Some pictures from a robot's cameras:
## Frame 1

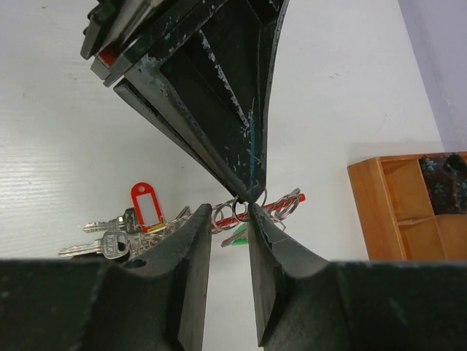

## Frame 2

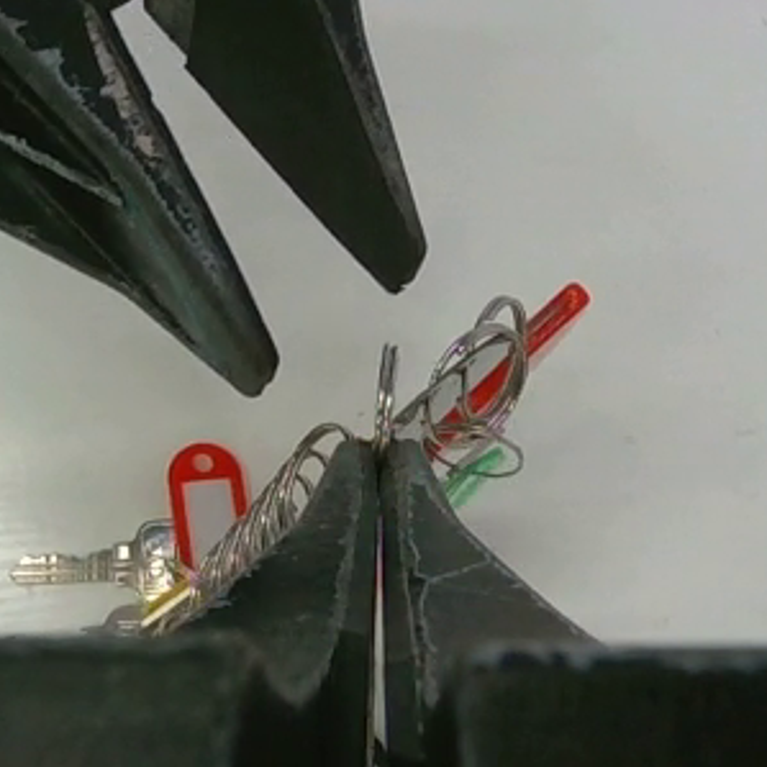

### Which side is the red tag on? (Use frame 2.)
left

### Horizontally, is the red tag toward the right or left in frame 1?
left

